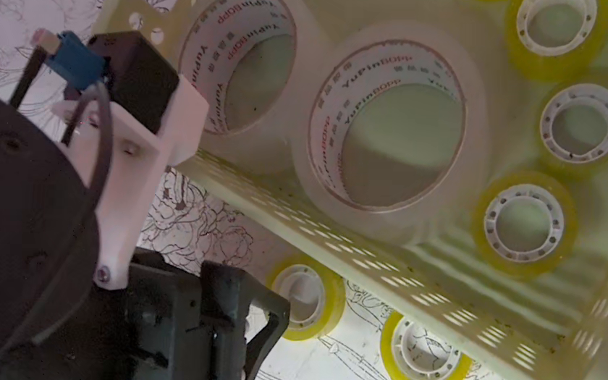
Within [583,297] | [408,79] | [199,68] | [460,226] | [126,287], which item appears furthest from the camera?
[199,68]

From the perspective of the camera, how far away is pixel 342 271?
0.197 meters

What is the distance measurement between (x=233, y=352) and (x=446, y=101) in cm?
17.7

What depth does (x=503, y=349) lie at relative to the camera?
0.184 metres

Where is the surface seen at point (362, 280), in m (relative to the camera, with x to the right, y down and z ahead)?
(0.024, 0.034, 0.192)

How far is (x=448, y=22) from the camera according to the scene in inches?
11.34

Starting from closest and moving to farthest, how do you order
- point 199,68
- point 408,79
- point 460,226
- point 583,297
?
1. point 583,297
2. point 460,226
3. point 408,79
4. point 199,68

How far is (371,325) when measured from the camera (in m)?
0.272

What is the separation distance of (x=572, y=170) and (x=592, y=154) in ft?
0.035

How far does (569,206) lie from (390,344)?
10.7 cm

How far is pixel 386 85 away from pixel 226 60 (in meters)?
0.110

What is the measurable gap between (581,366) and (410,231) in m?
0.096

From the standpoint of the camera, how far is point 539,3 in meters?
0.256

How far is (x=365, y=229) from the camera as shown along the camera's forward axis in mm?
240

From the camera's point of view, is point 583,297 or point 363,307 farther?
point 363,307

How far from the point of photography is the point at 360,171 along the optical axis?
292mm

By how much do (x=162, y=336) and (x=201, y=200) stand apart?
177 millimetres

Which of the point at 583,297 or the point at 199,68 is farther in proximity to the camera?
the point at 199,68

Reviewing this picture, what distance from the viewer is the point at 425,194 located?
225 millimetres

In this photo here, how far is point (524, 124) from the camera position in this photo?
25.6 cm

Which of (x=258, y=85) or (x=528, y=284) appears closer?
(x=528, y=284)

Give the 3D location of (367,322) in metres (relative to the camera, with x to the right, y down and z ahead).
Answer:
(0.037, 0.072, 0.274)

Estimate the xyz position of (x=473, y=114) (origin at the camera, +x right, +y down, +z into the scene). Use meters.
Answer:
(0.078, -0.031, 0.225)
